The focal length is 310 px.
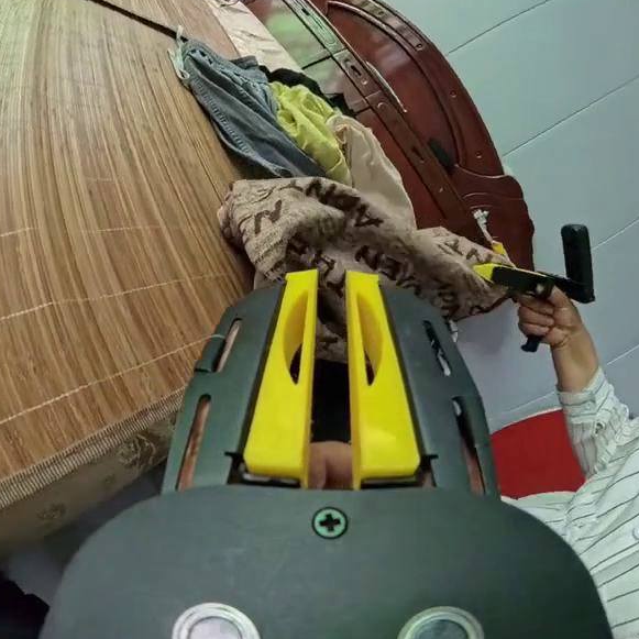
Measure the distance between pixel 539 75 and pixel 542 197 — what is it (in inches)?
28.66

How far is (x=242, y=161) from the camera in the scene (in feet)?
1.778

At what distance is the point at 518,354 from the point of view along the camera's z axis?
1.714 m

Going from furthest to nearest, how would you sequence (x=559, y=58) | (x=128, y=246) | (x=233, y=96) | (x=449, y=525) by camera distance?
1. (x=559, y=58)
2. (x=233, y=96)
3. (x=128, y=246)
4. (x=449, y=525)

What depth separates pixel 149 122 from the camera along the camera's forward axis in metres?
0.376

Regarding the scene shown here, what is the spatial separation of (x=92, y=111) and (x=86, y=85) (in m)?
0.059

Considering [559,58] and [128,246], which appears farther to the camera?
[559,58]

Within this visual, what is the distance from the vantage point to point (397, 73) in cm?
119.3

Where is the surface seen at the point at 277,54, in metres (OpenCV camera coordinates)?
(-0.209, -1.202, 1.086)

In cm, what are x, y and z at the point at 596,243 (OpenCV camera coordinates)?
(162.0, -39.3, 132.7)

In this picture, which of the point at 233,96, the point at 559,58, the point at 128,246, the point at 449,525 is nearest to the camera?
the point at 449,525

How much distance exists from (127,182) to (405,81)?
1.481 metres

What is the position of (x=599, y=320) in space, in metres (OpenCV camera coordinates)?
(1.747, 0.064, 1.459)

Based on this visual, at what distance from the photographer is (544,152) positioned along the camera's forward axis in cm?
127.3

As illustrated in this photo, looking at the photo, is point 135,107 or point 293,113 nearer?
point 135,107

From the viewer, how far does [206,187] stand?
0.432 metres

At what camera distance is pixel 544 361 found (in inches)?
65.74

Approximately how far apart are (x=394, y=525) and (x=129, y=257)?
333 mm

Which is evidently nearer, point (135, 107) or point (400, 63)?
point (135, 107)

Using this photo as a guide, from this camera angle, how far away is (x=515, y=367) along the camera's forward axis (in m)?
1.758

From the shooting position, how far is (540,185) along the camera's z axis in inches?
53.19

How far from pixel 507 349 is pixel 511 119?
137.4 cm

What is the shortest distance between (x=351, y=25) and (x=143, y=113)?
5.083 feet
